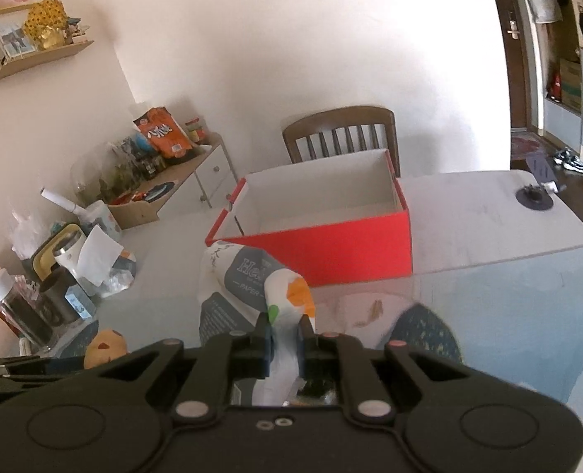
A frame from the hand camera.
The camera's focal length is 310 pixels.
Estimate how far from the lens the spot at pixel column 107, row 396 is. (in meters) Approximately 0.052 meters.
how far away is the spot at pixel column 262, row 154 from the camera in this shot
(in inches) Approximately 52.8 inches.
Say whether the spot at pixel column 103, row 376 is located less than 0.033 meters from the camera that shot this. Nope.
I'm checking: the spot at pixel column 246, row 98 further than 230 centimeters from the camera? Nope.
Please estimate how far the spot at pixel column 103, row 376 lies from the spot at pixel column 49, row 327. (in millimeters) Approximately 662 millimeters.
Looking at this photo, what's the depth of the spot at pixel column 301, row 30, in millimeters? Approximately 989 millimeters.
